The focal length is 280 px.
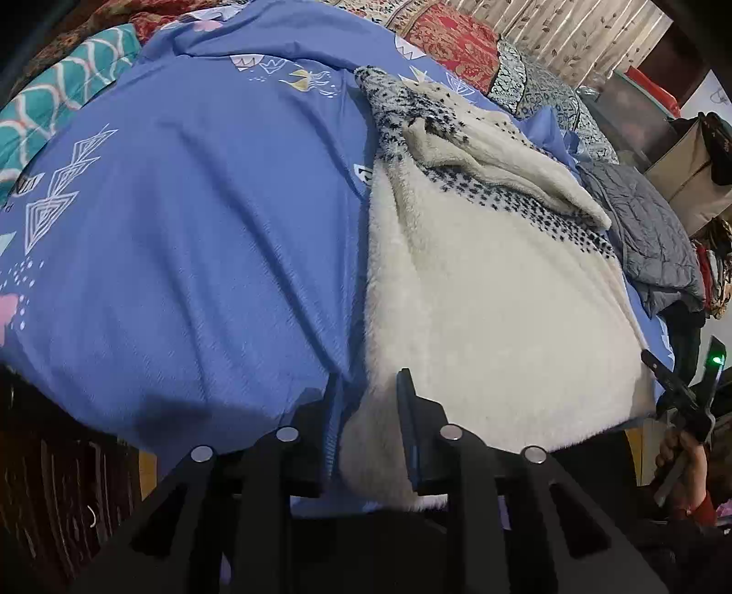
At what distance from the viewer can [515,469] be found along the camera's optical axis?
2.56 inches

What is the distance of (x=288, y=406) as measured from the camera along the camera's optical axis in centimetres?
15.1

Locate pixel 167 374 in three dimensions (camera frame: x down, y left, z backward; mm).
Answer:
(39, 122, -138)

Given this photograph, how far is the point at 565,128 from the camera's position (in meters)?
0.517

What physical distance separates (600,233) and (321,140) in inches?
17.84

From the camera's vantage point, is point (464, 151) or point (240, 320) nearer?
point (240, 320)

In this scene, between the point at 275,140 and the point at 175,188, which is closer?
the point at 175,188

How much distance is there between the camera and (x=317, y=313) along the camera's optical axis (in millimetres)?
176

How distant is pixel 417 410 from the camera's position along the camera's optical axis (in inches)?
3.73

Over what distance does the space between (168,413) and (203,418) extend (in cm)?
2.5

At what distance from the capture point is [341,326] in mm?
178

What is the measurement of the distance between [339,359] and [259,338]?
0.167 feet

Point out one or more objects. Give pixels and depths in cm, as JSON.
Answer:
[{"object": "blue printed bedsheet", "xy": [192, 220], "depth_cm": 18.0}]

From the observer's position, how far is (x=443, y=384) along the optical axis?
0.163 m

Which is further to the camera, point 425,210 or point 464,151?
point 464,151

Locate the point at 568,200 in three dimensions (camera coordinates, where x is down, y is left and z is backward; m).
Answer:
(-0.165, -0.301, -0.318)

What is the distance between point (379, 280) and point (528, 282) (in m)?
0.153

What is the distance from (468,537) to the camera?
4.3cm
